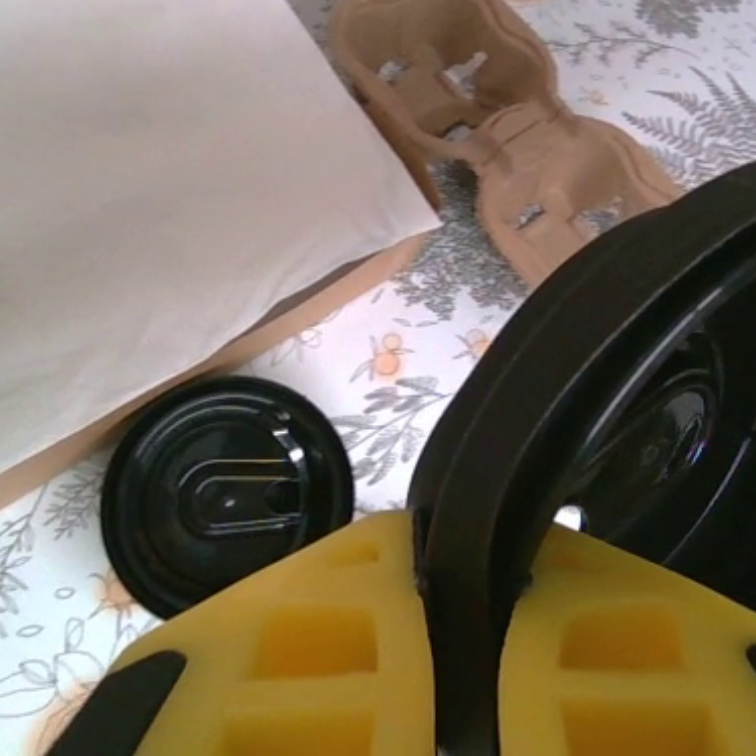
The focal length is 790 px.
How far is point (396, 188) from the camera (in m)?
0.328
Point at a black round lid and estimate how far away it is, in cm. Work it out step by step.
Location: (230, 474)
Opposite edges: (103, 539), (326, 422)
Apparent size = √((326 − 103)² + (539 − 422)²) = 252 px
Real size ≈ 8.6 cm
Distance = focal length × real size / apparent size = 790 × 8.6 / 252 = 27.0 cm
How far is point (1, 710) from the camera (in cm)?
26.8
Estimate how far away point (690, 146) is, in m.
0.478
